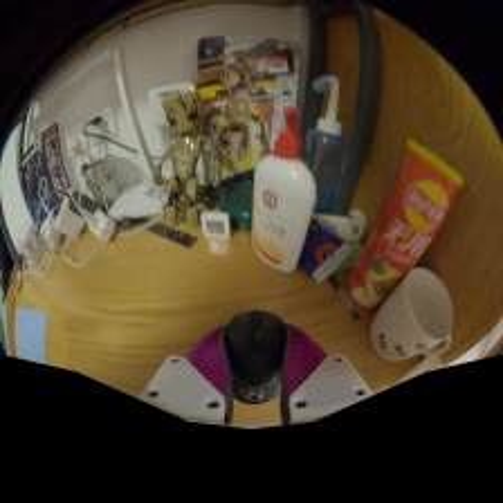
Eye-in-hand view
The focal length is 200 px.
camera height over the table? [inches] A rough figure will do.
9in.
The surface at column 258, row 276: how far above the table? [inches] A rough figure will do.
0in.
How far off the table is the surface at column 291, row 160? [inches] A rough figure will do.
6in.
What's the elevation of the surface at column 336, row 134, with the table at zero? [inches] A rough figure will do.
6in.
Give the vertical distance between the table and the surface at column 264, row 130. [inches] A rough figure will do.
5in.
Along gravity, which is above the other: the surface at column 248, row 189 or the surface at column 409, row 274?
The surface at column 409, row 274.
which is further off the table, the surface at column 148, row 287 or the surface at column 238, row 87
The surface at column 238, row 87.
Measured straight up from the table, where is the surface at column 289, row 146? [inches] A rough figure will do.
7in.
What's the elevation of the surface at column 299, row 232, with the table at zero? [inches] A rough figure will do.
3in.
